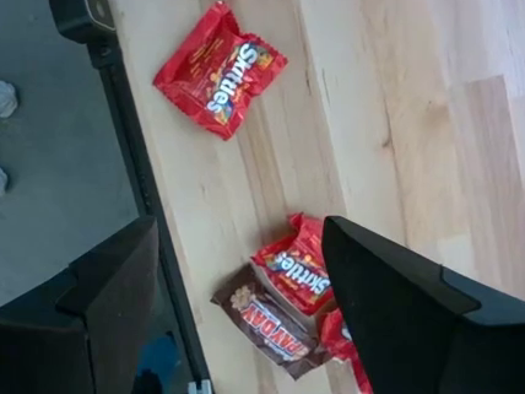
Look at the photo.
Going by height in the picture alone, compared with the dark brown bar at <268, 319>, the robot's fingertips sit higher.
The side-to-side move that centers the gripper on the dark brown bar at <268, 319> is 3.1 cm right.
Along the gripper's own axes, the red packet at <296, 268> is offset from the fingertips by 5.1 cm right, 11.8 cm down and 15.9 cm forward.
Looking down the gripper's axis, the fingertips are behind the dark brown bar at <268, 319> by 14.9 cm.
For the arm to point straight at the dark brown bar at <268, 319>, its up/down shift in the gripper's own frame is 15.8 cm down.
